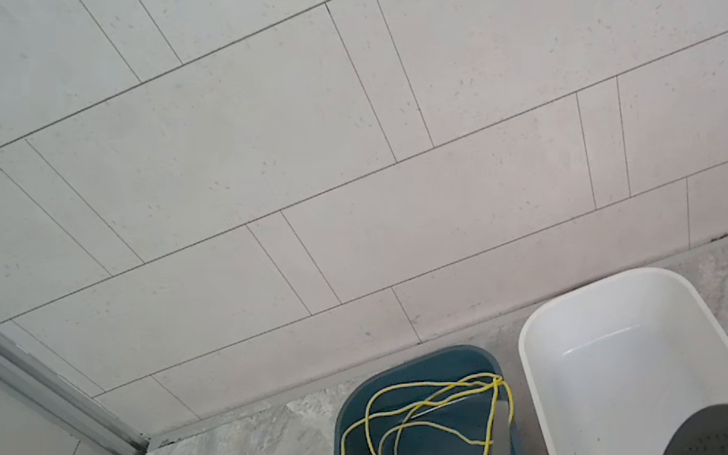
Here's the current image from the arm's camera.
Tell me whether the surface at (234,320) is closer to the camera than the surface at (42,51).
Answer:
no
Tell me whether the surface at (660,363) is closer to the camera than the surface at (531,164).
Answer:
yes
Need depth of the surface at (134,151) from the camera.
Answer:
21.3 inches
